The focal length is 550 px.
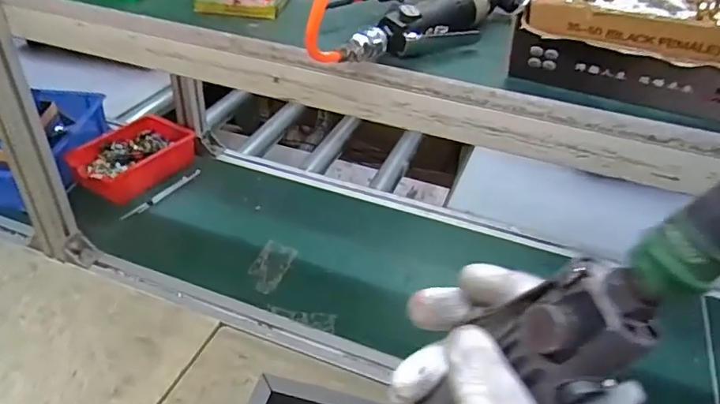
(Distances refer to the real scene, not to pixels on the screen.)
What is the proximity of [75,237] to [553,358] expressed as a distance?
80.1 cm

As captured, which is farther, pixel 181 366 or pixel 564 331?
pixel 181 366

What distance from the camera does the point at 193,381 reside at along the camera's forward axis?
67.3 cm

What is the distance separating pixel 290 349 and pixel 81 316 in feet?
0.954

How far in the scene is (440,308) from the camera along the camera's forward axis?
0.827ft

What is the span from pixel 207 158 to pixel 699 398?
89.7cm

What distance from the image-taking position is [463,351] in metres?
0.212

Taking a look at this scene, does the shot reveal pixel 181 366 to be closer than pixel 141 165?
Yes

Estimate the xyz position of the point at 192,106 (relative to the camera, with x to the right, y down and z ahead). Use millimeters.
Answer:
(-322, -183, 1048)

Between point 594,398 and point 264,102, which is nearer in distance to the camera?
point 594,398

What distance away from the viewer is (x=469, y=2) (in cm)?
53.5

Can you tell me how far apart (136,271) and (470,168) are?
0.611 meters

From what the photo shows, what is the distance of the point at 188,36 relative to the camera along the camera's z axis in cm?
55.1

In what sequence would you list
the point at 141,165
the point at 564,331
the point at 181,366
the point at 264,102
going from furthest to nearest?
the point at 264,102, the point at 141,165, the point at 181,366, the point at 564,331

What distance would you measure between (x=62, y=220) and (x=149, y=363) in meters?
0.271

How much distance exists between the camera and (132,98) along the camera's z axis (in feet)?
4.117

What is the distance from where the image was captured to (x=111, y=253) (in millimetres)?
853

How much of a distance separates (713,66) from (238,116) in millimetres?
1686

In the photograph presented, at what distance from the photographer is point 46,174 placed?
761 mm

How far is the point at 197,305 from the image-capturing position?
2.520 ft

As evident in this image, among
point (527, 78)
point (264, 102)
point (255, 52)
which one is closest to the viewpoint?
point (527, 78)

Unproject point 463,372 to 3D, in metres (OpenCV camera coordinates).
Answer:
(0.040, 0.065, 0.209)

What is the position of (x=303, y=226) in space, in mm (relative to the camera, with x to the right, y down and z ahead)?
(-97, 41, 936)
